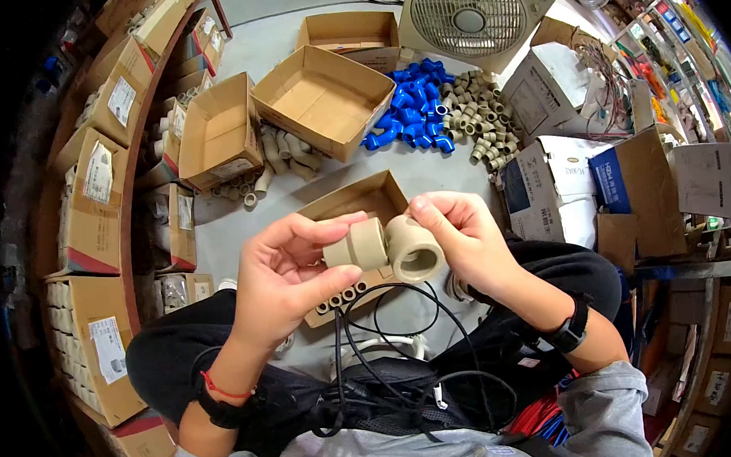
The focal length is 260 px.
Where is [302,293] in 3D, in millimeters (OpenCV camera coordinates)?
(-40, 40, 152)

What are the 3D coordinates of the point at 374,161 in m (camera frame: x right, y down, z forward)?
(0.021, -0.173, 0.647)

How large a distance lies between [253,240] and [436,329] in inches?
22.87

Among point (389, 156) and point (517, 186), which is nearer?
point (517, 186)

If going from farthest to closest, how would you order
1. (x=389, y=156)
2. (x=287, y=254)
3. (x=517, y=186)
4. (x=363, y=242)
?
(x=389, y=156) > (x=517, y=186) > (x=287, y=254) > (x=363, y=242)

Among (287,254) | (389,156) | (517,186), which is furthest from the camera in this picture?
(389,156)

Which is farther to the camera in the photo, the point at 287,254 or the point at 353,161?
the point at 353,161

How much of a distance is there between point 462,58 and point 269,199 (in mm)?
724

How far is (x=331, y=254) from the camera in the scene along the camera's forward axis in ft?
0.542

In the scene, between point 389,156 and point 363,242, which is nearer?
point 363,242

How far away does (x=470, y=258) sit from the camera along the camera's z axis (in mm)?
164

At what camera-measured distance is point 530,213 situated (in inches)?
20.55

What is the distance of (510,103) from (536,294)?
0.720 m

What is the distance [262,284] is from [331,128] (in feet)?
1.626

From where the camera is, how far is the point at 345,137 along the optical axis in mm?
548

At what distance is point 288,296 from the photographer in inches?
5.91

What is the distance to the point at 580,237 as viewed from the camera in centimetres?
40.5

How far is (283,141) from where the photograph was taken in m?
0.594

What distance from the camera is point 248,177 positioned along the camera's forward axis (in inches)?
23.87

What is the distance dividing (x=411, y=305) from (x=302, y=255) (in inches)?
19.06

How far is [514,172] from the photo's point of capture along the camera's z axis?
550mm

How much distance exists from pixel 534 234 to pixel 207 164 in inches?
33.58

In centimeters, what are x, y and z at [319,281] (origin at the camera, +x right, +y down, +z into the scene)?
(-2.9, 3.3, 15.5)
